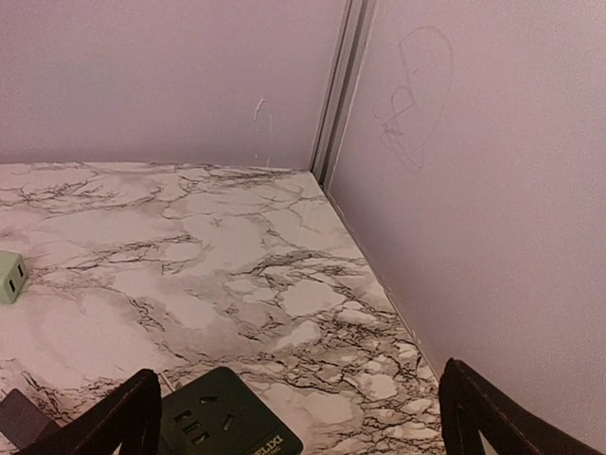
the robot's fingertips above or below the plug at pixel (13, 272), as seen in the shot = below
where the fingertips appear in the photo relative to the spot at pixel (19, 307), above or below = below
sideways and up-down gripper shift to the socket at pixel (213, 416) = left 0.036 m and down 0.039 m
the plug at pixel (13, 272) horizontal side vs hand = left
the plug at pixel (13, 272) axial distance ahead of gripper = 0.096 m
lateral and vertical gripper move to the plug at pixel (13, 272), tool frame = left 0.226 m and down 0.031 m
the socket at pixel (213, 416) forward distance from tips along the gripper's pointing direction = 0.011 m
